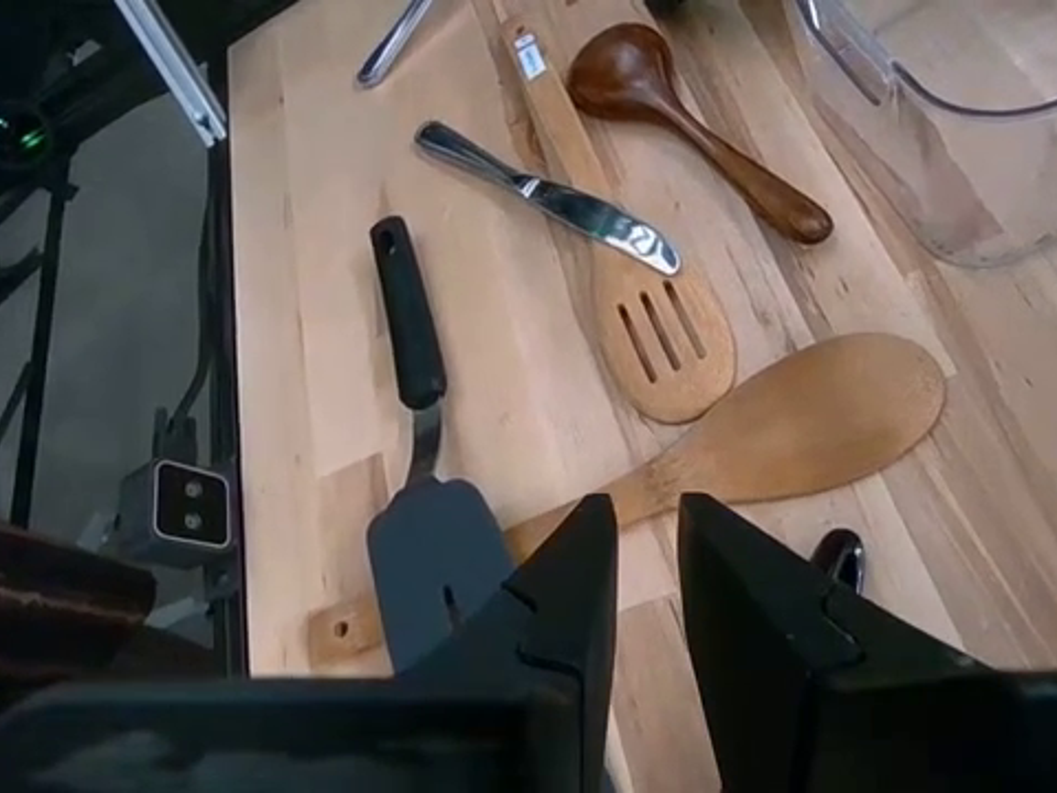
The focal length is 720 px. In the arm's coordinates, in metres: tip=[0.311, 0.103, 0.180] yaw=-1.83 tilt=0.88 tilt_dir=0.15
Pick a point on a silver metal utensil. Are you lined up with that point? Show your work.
Silver metal utensil: at (586, 212)
Going straight down, the gripper lands at: (834, 637)
Gap right in the picture ≈ -0.092 m
Gap up in the picture ≈ 0.215 m
Picture right, in the arm's axes = (cos(yaw), sin(yaw)) = (cos(-1.83), sin(-1.83)) = (-0.256, -0.967)
Picture up, in the arm's axes = (-sin(yaw), cos(yaw)) = (0.967, -0.256)
Move = gap right × picture right + gap up × picture up = -0.092 × (-0.256, -0.967) + 0.215 × (0.967, -0.256) = (0.231, 0.034) m
New position = tip + move = (0.311, 0.103) + (0.231, 0.034) = (0.542, 0.137) m
Distance to move = √(0.231² + 0.034²) = 0.233 m
Lined up (within 0.02 m)? 0.233 ≥ 0.02, so no
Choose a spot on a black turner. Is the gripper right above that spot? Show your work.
Black turner: at (439, 560)
Going straight down, the gripper lands at: (834, 637)
Gap right in the picture ≈ -0.156 m
Gap up in the picture ≈ 0.036 m
Picture right, in the arm's axes = (cos(yaw), sin(yaw)) = (cos(-1.83), sin(-1.83)) = (-0.256, -0.967)
Picture up, in the arm's axes = (-sin(yaw), cos(yaw)) = (0.967, -0.256)
Move = gap right × picture right + gap up × picture up = -0.156 × (-0.256, -0.967) + 0.036 × (0.967, -0.256) = (0.075, 0.142) m
New position = tip + move = (0.311, 0.103) + (0.075, 0.142) = (0.386, 0.245) m
Distance to move = √(0.075² + 0.142²) = 0.161 m
Lined up (within 0.02 m)? 0.161 ≥ 0.02, so no
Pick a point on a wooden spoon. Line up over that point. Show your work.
Wooden spoon: at (622, 69)
Going straight down, the gripper lands at: (834, 637)
Gap right in the picture ≈ -0.067 m
Gap up in the picture ≈ 0.299 m
Picture right, in the arm's axes = (cos(yaw), sin(yaw)) = (cos(-1.83), sin(-1.83)) = (-0.256, -0.967)
Picture up, in the arm's axes = (-sin(yaw), cos(yaw)) = (0.967, -0.256)
Move = gap right × picture right + gap up × picture up = -0.067 × (-0.256, -0.967) + 0.299 × (0.967, -0.256) = (0.306, -0.012) m
New position = tip + move = (0.311, 0.103) + (0.306, -0.012) = (0.617, 0.091) m
Distance to move = √(0.306² + (-0.012)²) = 0.306 m
Lined up before moving (within 0.02 m)? 0.306 ≥ 0.02, so no
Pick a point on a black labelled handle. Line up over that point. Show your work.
Black labelled handle: at (421, 371)
Going straight down, the gripper lands at: (834, 637)
Gap right in the picture ≈ -0.181 m
Gap up in the picture ≈ 0.137 m
Picture right, in the arm's axes = (cos(yaw), sin(yaw)) = (cos(-1.83), sin(-1.83)) = (-0.256, -0.967)
Picture up, in the arm's axes = (-sin(yaw), cos(yaw)) = (0.967, -0.256)
Move = gap right × picture right + gap up × picture up = -0.181 × (-0.256, -0.967) + 0.137 × (0.967, -0.256) = (0.179, 0.140) m
New position = tip + move = (0.311, 0.103) + (0.179, 0.140) = (0.490, 0.243) m
Distance to move = √(0.179² + 0.140²) = 0.227 m
Lined up before moving (within 0.02 m)? 0.227 ≥ 0.02, so no
